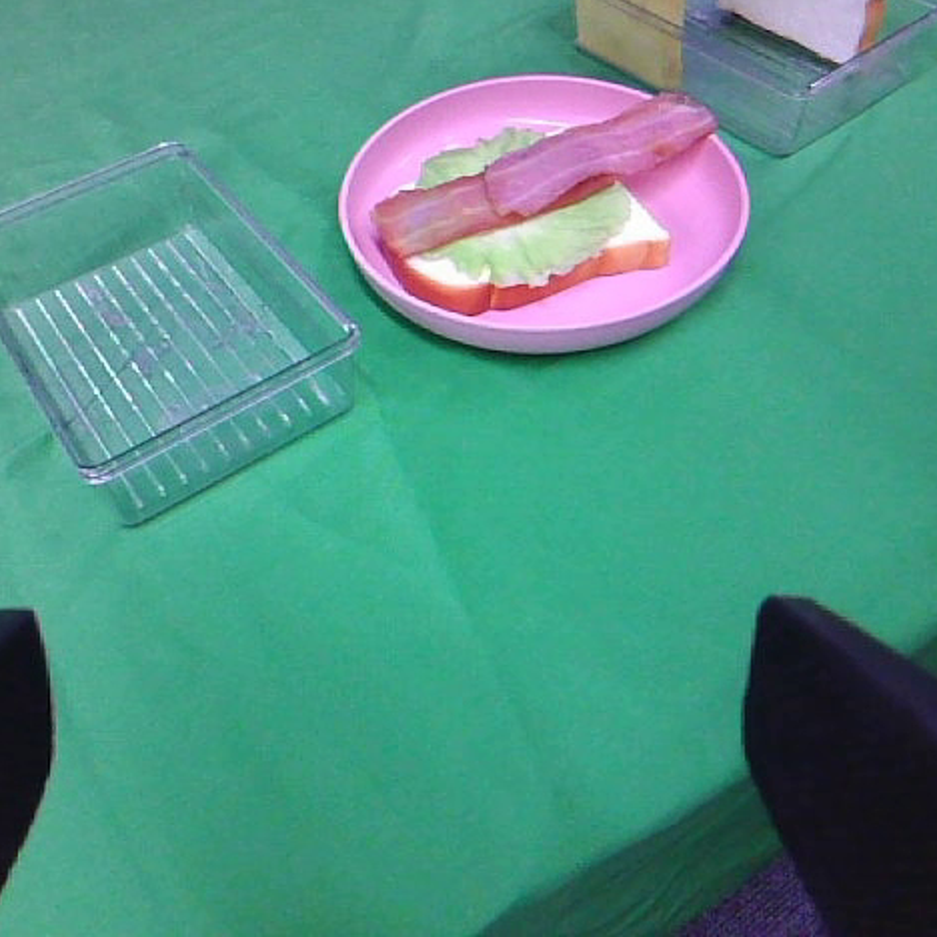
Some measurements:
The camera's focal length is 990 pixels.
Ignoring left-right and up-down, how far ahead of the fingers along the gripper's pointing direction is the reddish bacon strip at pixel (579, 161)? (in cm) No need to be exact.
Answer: 43
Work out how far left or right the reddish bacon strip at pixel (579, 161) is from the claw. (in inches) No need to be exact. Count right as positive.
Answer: 4
